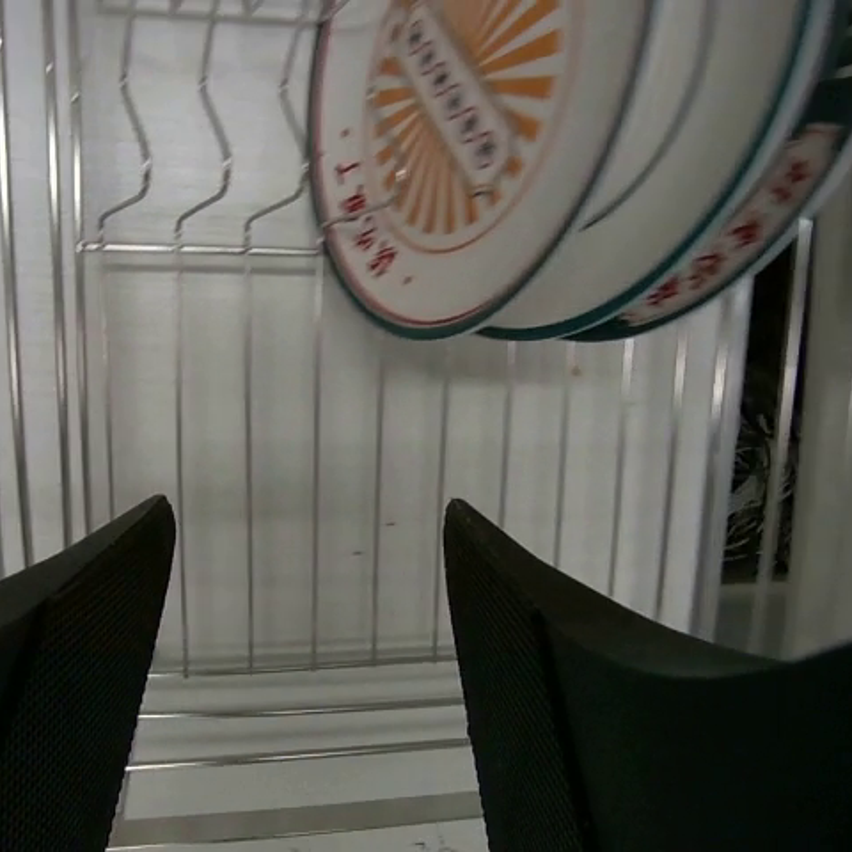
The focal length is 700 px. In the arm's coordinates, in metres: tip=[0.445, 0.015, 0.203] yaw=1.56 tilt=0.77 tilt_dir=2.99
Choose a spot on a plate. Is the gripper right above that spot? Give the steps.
Plate: at (465, 116)
Going straight down, the gripper lands at: (273, 422)
Gap right in the image: about 0.061 m
Gap up in the image: about 0.113 m
Image right, in the arm's axes = (cos(yaw), sin(yaw)) = (cos(1.56), sin(1.56)) = (0.011, 1.000)
Image up, in the arm's axes = (-sin(yaw), cos(yaw)) = (-1.000, 0.011)
Move = gap right * image right + gap up * image up = 0.061 * (0.011, 1.000) + 0.113 * (-1.000, 0.011) = (-0.112, 0.062) m
Goal = tip + move = (0.445, 0.015) + (-0.112, 0.062) = (0.333, 0.077) m
Distance to move = sqrt((-0.112)^2 + 0.062^2) = 0.128 m
Lined up (within 0.02 m)? 0.128 >= 0.02, so no
